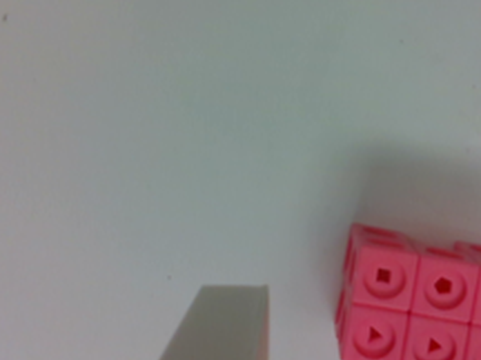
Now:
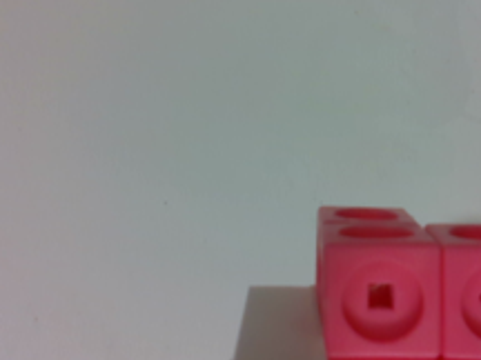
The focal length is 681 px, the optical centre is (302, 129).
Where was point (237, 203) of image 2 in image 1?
[258, 278]
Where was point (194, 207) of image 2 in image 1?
[206, 284]
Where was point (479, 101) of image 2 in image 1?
out of view
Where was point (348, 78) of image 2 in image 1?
[393, 122]
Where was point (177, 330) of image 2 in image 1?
out of view
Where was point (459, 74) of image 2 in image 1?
out of view
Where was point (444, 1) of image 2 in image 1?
out of view
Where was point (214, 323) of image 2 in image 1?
out of view
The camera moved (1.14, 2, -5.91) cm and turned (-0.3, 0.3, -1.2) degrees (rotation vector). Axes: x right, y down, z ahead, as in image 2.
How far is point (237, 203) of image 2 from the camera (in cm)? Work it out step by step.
Match in image 1: (258, 278)
Lens distortion: small
Corrected for the turn = (258, 278) rotated by (0.3, -0.3, 1.2) degrees = (251, 273)
Disparity in y = 273 - 203 = 70 px
Pixels from centre = 273 - 129 = 144 px
Depth = (focal length * move down - pixels from centre * move ahead) / disparity = (681 * 2 - 144 * (-5.91)) / 70 = (1362 - (-851.04)) / 70 = 2213.04 / 70 = 31.6 cm
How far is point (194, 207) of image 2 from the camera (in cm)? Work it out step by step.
Match in image 1: (206, 284)
Lens distortion: small
Corrected for the turn = (206, 284) rotated by (0.3, -0.3, 1.2) degrees = (199, 278)
Disparity in y = 278 - 207 = 71 px
Pixels from centre = 278 - 129 = 149 px
Depth = (focal length * move down - pixels from centre * move ahead) / disparity = (681 * 2 - 149 * (-5.91)) / 71 = (1362 - (-880.59)) / 71 = 2242.59 / 71 = 31.6 cm
